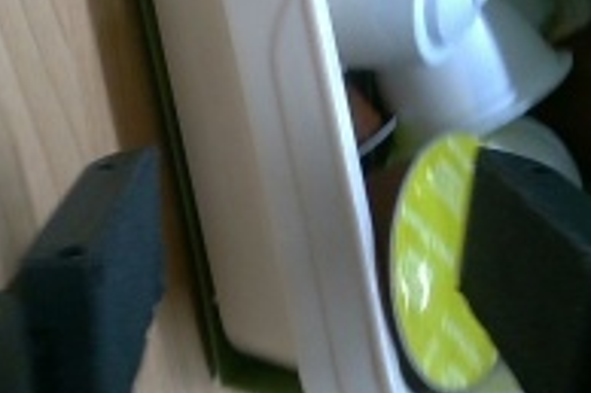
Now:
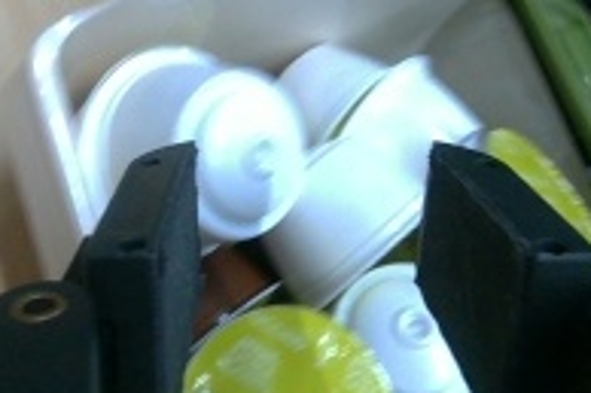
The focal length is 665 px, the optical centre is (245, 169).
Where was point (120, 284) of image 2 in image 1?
on the gripper
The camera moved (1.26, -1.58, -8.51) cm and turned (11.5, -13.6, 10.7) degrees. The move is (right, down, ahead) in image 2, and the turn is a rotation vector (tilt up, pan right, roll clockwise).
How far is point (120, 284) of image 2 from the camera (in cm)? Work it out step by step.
Same point in image 1: it moves with the camera, so can't triangulate
Depth by eye: about 7.1 cm
